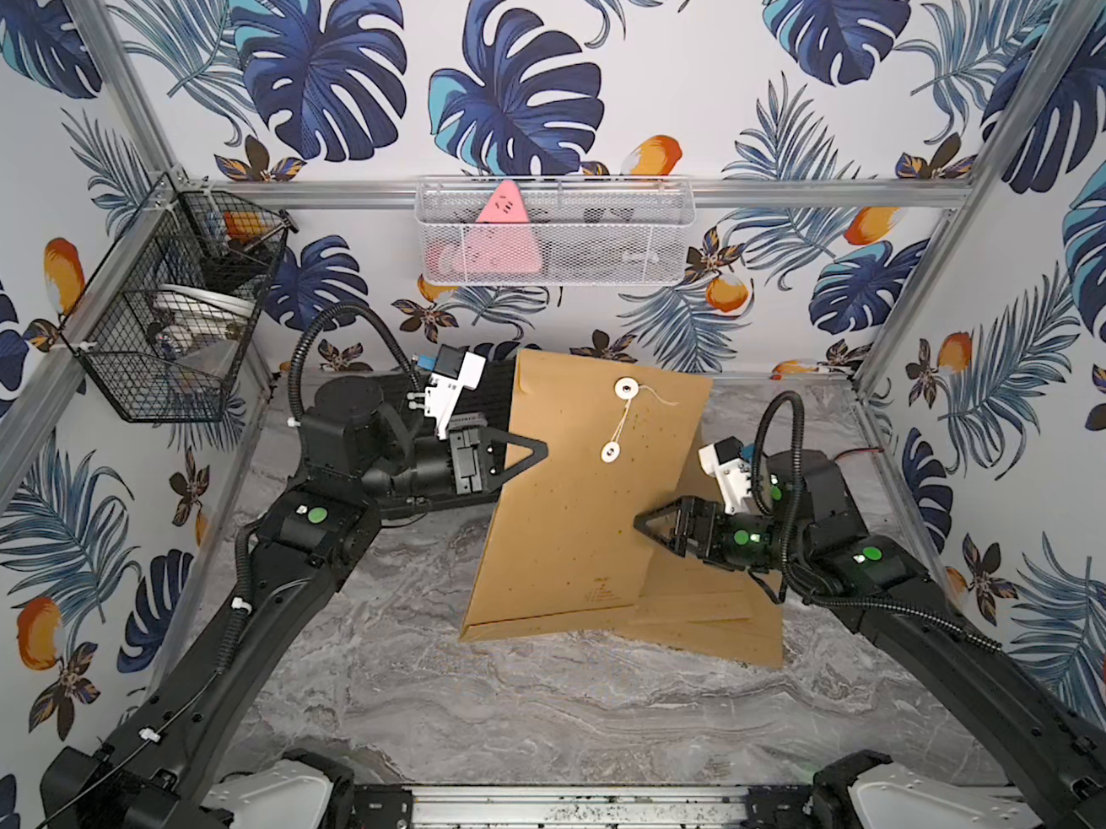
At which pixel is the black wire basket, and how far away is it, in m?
(164, 334), 0.851 m
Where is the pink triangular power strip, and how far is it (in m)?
(501, 240), 0.930 m
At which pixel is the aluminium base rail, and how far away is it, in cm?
(507, 826), 77.3 cm
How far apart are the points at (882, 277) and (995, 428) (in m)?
0.33
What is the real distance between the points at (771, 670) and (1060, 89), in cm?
85.5
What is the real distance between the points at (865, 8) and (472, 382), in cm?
69.2
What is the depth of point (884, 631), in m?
0.53
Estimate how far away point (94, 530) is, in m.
0.80
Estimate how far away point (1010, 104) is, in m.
0.86
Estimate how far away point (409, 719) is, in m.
0.84
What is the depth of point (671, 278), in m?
0.93
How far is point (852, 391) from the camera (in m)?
1.25
